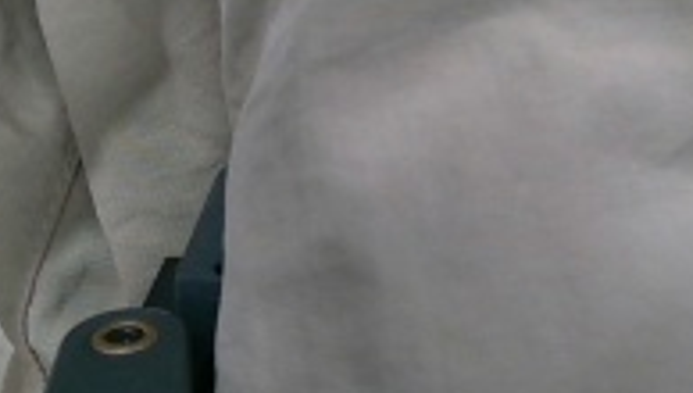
Measured from the camera, pixel (598, 226) is six centimetres away.
Measured from the camera, pixel (473, 244) is six centimetres away.
Straight-line distance, pixel (384, 330) to pixel (598, 226): two centimetres.
Pixel (473, 101) sits seven centimetres from the camera.
Pixel (384, 330) appears at a camera distance of seven centimetres.
Along the camera's viewing axis, pixel (326, 230) is seven centimetres out.
The real-world distance between pixel (473, 244) and pixel (634, 62) is approximately two centimetres.
The distance from pixel (619, 133) to pixel (326, 230) is three centimetres.
